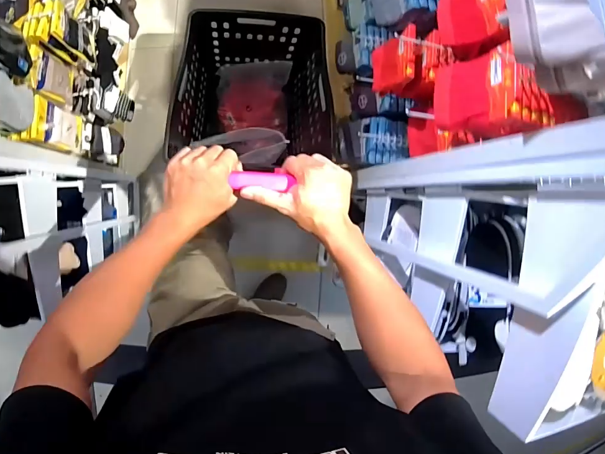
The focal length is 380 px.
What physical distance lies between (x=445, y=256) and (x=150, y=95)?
130.6 cm

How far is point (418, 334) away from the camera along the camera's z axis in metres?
0.436

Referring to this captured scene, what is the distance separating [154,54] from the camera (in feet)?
4.614

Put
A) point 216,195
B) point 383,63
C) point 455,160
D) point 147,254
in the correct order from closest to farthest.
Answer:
1. point 147,254
2. point 216,195
3. point 455,160
4. point 383,63

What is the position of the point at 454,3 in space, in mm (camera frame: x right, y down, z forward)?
(294, -392, 564)

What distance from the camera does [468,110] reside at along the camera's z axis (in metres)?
0.568

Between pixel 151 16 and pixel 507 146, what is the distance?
1.569 m

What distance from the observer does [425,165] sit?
0.685 metres

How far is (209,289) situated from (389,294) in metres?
0.356

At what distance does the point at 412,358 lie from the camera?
0.419 metres

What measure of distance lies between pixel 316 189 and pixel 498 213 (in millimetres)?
441

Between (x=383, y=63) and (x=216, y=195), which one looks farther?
(x=383, y=63)

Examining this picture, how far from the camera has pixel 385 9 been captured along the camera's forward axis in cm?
88.2

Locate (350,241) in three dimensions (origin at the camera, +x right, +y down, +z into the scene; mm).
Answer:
(61, 19, 486)

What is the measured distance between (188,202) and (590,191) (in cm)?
45.9

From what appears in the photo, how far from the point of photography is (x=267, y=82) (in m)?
1.261

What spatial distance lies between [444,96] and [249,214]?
1062 mm

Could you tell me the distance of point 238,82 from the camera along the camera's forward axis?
4.130 feet

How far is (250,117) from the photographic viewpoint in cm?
128.0

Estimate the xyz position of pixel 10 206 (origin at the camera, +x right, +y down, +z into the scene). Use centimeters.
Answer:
(-51.7, -3.6, 53.4)

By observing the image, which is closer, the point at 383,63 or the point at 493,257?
the point at 493,257

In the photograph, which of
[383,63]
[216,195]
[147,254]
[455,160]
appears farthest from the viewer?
[383,63]
